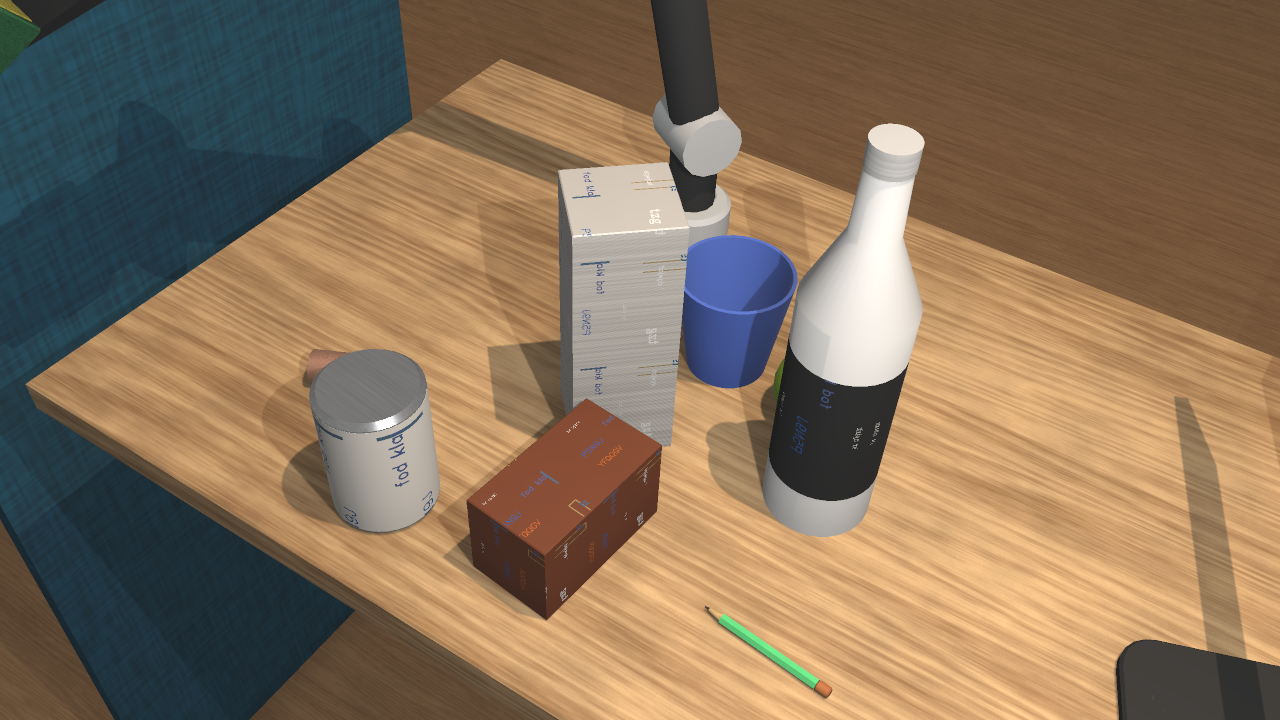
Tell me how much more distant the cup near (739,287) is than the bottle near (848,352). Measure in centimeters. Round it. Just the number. 24
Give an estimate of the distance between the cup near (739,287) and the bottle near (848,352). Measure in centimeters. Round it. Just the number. 25
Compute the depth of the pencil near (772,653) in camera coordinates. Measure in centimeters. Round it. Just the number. 73
